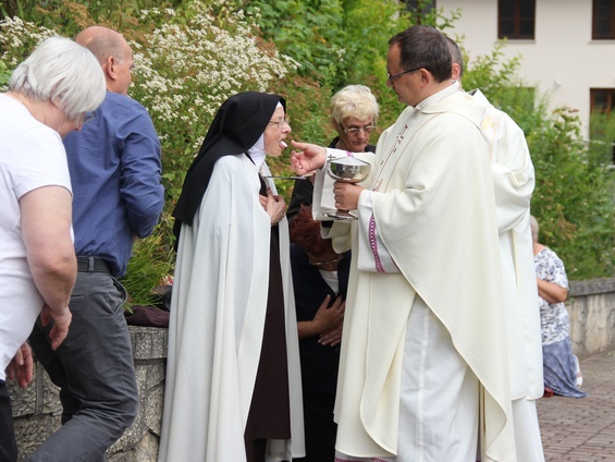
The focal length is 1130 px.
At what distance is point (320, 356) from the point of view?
19.8 ft

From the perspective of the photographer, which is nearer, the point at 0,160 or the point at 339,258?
the point at 0,160

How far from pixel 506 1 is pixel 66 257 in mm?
28946

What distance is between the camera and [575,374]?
900 centimetres

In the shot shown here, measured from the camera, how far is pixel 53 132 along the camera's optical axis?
3.67 m

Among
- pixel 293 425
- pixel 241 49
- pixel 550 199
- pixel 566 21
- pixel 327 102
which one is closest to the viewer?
pixel 293 425

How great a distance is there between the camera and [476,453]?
488 centimetres

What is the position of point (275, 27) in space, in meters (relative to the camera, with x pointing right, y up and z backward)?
(-0.29, 1.85, -10.27)

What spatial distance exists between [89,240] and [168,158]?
2.52m

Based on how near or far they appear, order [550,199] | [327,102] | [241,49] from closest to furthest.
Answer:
[241,49] < [327,102] < [550,199]

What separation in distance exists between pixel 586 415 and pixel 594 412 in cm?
16

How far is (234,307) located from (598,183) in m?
8.36

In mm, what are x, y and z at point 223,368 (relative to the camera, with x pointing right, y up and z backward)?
(-379, -622, -5101)

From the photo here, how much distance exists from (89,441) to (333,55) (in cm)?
700

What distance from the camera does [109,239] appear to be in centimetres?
453

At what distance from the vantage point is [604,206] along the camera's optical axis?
1259cm

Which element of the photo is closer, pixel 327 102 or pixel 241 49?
pixel 241 49

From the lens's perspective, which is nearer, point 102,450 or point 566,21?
point 102,450

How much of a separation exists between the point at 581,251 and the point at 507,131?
692cm

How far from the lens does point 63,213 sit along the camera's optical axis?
3562 millimetres

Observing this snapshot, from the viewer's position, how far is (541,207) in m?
11.7

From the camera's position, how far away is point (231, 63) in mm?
7259

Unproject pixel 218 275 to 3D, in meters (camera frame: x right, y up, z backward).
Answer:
(-0.41, -0.20, -5.16)
